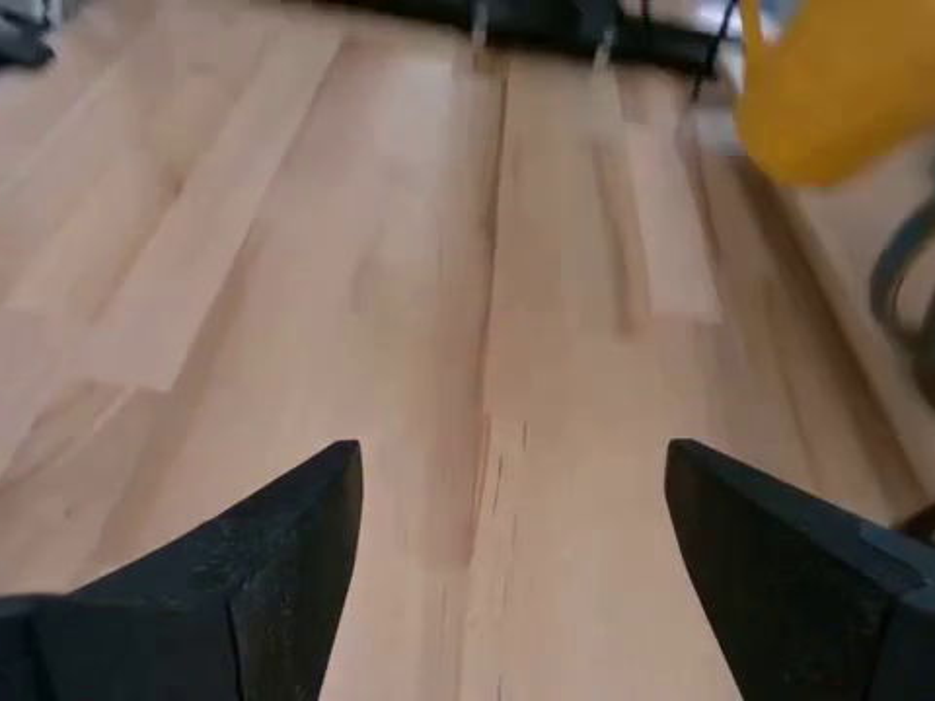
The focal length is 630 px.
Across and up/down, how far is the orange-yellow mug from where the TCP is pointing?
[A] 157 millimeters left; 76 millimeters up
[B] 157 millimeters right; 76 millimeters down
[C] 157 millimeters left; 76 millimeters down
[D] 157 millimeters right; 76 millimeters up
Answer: D
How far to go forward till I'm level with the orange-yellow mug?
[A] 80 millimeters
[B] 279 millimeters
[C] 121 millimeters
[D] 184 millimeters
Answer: D
